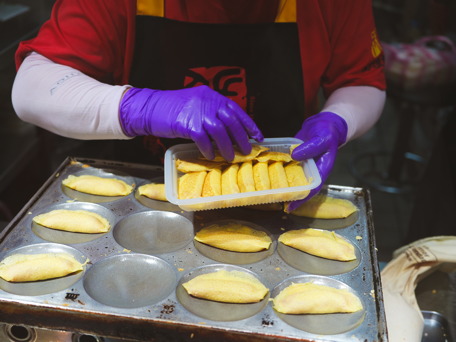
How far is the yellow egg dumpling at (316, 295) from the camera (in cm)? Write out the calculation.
Edge pixels: (270, 299), (357, 297)
Actual size ≈ 9.3 cm
Size in pixels = √((357 − 270)² + (299 − 297)²) = 87 px
Focal length ≈ 690 px
Depth = focal length × actual size / size in pixels = 690 × 9.3 / 87 = 73.8 cm
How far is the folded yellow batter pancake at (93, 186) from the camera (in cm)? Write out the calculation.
Edge pixels: (62, 180), (132, 190)
Actual size ≈ 9.1 cm
Size in pixels = √((132 − 62)² + (190 − 180)²) = 71 px
Depth = focal length × actual size / size in pixels = 690 × 9.1 / 71 = 88.4 cm
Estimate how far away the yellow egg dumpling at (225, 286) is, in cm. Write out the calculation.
Edge pixels: (182, 284), (266, 293)
Actual size ≈ 9.2 cm
Size in pixels = √((266 − 182)² + (293 − 284)²) = 84 px
Depth = focal length × actual size / size in pixels = 690 × 9.2 / 84 = 75.6 cm
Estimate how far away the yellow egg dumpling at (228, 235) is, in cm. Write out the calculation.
Edge pixels: (197, 232), (269, 246)
Actual size ≈ 8.7 cm
Size in pixels = √((269 − 197)² + (246 − 232)²) = 73 px
Depth = focal length × actual size / size in pixels = 690 × 8.7 / 73 = 82.2 cm
